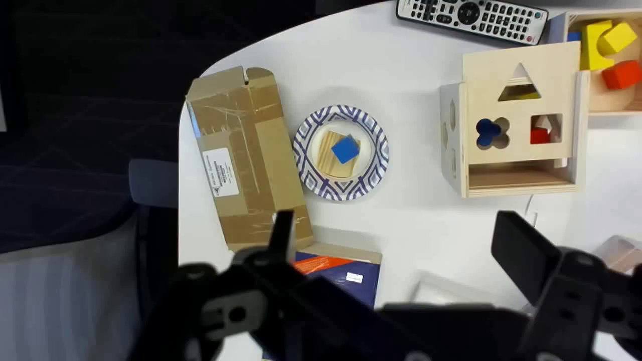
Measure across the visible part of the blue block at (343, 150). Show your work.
Actual size ≈ 3.8 cm
Endpoints: (336, 156), (356, 142)
Apparent size = sqrt((356 - 336)^2 + (156 - 142)^2) = 24 px
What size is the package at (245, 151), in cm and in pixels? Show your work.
Actual size ≈ 26.2 cm
Endpoints: (226, 70), (267, 237)
Apparent size = sqrt((267 - 226)^2 + (237 - 70)^2) = 172 px
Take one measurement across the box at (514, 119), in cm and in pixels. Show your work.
Actual size ≈ 17.1 cm
Endpoints: (511, 48), (519, 193)
Apparent size = sqrt((519 - 511)^2 + (193 - 48)^2) = 145 px
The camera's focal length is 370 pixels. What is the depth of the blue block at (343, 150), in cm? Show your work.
Distance = focal length * actual size / apparent size = 370 * 3.8 / 24 = 58.6 cm
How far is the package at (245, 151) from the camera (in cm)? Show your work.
Distance = focal length * actual size / apparent size = 370 * 26.2 / 172 = 56.4 cm
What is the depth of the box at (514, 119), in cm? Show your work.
Distance = focal length * actual size / apparent size = 370 * 17.1 / 145 = 43.6 cm
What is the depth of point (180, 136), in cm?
62.9
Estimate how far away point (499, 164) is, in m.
0.533
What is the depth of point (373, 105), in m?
0.581
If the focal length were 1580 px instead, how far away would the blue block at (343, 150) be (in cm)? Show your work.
Distance = focal length * actual size / apparent size = 1580 * 3.8 / 24 = 250.2 cm
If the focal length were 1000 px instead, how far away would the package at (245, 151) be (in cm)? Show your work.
Distance = focal length * actual size / apparent size = 1000 * 26.2 / 172 = 152.3 cm
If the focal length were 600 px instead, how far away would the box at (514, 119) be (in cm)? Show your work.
Distance = focal length * actual size / apparent size = 600 * 17.1 / 145 = 70.8 cm
